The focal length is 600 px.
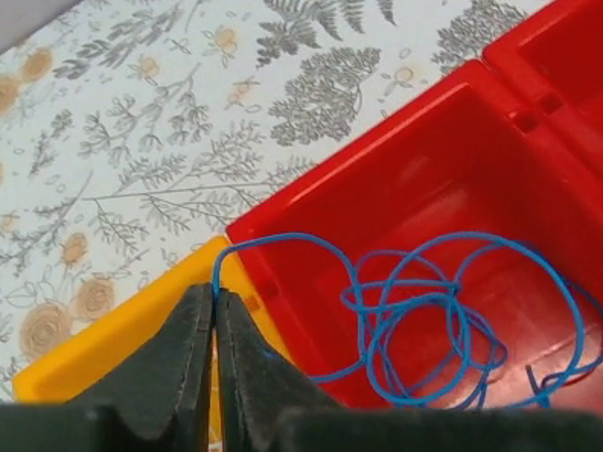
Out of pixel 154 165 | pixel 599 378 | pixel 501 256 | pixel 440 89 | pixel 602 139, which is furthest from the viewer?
pixel 154 165

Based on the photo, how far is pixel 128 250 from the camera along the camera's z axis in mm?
353

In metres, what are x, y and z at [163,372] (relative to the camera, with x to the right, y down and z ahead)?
(-0.021, 0.022, 0.087)

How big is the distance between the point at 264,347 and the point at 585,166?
0.155m

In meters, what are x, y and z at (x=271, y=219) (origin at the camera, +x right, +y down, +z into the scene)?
(-0.012, -0.002, 0.241)

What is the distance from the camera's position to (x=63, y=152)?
39.7 centimetres

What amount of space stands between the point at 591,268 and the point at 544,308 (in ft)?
0.136

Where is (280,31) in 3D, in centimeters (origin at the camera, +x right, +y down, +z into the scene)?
(-1.3, -12.0, 37.1)

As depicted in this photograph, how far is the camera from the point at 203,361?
9.5 cm

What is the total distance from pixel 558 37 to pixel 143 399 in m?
0.220

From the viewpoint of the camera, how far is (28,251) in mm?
378

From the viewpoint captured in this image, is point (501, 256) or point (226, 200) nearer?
point (501, 256)

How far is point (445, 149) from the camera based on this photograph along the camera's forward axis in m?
0.260

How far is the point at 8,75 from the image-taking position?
442mm

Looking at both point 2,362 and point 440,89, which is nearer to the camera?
point 440,89

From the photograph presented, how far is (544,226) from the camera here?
0.254 m

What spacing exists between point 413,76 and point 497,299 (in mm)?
127

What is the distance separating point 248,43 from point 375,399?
230mm

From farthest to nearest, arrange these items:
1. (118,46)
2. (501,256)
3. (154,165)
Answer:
(118,46) → (154,165) → (501,256)

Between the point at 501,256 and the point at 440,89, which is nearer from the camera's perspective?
the point at 440,89

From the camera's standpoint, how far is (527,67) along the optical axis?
22.9cm

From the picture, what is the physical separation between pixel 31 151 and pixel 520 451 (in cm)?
43.1

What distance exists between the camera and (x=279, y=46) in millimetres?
368
